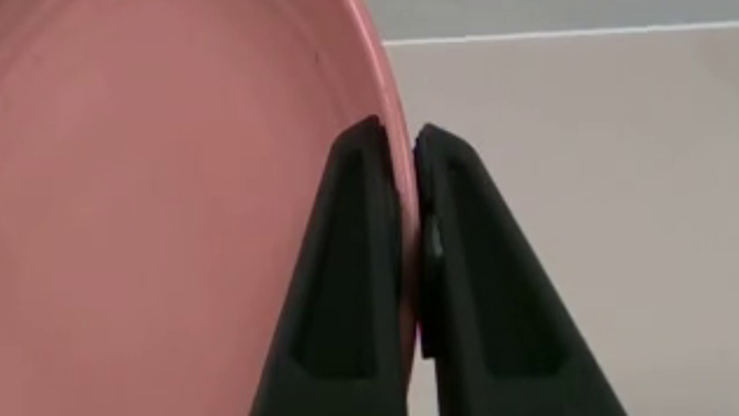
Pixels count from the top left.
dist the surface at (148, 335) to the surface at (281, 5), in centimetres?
Roughly 7.2 centimetres
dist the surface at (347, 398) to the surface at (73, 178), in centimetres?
Roughly 11.3 centimetres
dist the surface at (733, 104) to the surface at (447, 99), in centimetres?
Roughly 20.2 centimetres
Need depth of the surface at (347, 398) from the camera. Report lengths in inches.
Roughly 3.1 inches
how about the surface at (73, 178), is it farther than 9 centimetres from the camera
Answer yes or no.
Yes
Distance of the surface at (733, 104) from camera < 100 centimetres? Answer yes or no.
Yes
